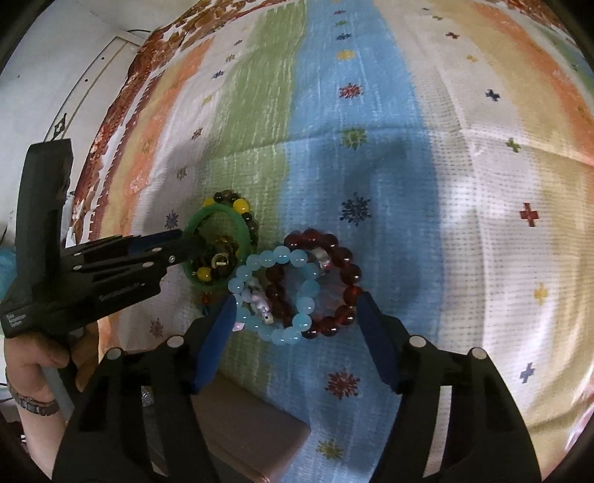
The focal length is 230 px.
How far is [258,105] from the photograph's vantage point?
0.692 ft

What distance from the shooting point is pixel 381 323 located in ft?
0.28

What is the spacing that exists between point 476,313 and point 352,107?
0.595ft

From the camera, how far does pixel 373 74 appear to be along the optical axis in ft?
0.54

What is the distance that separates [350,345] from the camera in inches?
5.18

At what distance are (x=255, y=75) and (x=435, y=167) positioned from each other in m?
0.24

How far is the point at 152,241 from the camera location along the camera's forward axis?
17.0 centimetres

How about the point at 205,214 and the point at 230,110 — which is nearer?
the point at 205,214

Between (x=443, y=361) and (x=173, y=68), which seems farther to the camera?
(x=173, y=68)

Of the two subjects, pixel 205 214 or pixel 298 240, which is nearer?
pixel 298 240

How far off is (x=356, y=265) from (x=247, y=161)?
0.440 ft

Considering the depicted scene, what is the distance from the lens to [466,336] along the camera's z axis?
0.334 ft

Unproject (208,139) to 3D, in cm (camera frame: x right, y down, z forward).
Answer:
(-10.1, -11.6, 22.9)

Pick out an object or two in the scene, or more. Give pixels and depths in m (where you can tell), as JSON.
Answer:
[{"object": "light blue bead bracelet", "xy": [278, 258]}, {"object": "green bangle", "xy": [213, 208]}, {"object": "striped cloth", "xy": [463, 185], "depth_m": 0.122}]

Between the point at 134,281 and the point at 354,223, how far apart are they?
138 millimetres

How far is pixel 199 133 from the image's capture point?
0.788ft

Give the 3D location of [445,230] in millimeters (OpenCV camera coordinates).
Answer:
(95, -6, 123)

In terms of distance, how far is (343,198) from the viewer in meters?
0.15
